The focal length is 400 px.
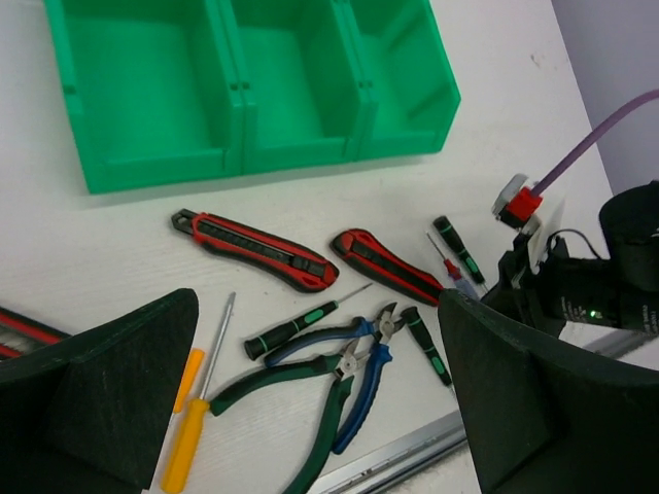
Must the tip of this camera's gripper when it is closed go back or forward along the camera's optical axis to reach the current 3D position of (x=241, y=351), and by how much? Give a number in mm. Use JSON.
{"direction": "forward", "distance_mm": 201}

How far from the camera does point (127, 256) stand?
32.4 cm

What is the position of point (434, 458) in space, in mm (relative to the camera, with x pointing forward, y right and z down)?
(415, 106, 214)

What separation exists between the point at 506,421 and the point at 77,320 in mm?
313

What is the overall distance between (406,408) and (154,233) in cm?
29.5

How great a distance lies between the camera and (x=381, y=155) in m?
0.428

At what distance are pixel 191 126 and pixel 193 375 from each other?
219 millimetres

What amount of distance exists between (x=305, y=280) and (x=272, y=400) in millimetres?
111

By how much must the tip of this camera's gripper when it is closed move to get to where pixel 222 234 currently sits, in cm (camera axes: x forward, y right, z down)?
(19.6, -8.8, -3.2)

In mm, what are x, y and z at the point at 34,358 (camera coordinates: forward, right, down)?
(84, -63, 22)

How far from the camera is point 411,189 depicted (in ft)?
1.545

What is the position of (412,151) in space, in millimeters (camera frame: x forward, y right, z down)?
(445, 89, -112)

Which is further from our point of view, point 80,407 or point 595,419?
point 80,407

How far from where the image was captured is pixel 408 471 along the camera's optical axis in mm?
400

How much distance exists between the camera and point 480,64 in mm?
576

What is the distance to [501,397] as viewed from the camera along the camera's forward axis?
94 mm

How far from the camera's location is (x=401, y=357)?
0.421m

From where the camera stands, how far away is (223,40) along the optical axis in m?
0.316

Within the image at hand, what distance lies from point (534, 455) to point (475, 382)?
0.033 metres

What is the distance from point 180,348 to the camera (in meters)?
0.135

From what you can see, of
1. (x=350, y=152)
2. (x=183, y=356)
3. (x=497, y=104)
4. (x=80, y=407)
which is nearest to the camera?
(x=80, y=407)

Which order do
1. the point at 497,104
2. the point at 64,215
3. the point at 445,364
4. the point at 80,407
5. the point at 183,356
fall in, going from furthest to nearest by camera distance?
the point at 497,104 → the point at 445,364 → the point at 64,215 → the point at 183,356 → the point at 80,407

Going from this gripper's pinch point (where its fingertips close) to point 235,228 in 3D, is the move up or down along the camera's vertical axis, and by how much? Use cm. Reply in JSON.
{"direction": "up", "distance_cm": 3.7}

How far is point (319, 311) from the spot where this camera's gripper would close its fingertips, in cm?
23.2

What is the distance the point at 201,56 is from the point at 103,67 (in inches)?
3.26

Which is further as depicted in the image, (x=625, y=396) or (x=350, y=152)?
(x=350, y=152)

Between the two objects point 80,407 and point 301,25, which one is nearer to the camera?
point 80,407
